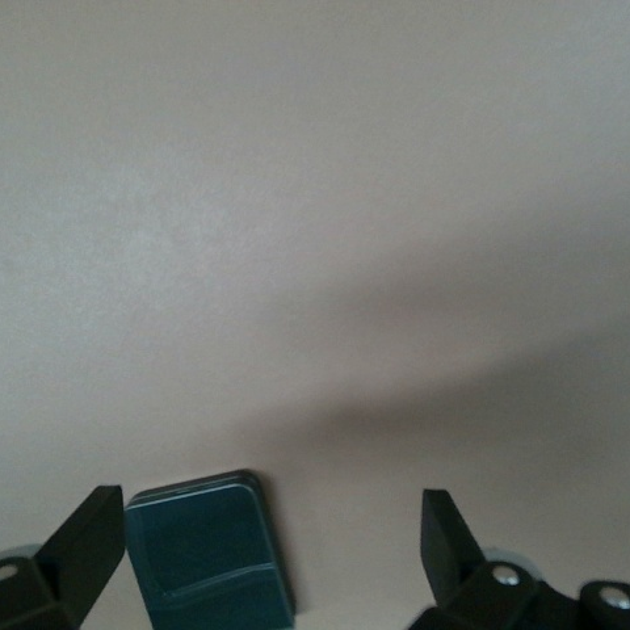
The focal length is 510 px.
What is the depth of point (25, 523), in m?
0.271
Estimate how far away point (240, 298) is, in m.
0.249
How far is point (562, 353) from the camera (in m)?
0.244
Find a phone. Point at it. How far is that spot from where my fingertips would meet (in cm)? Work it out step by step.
Where the fingertips would meet: pixel (276, 502), depth: about 16.4 cm
Phone: pixel (208, 557), depth: about 25.1 cm
Ahead = object depth - fingertip depth = 25.1 - 16.4 = 8.7 cm
Right of the fingertips: about -4.0 cm
Down from the fingertips: about 5.9 cm
Straight-line distance = sqrt(ahead^2 + right^2 + down^2) = sqrt(8.7^2 + (-4.0)^2 + 5.9^2) = 11.2 cm
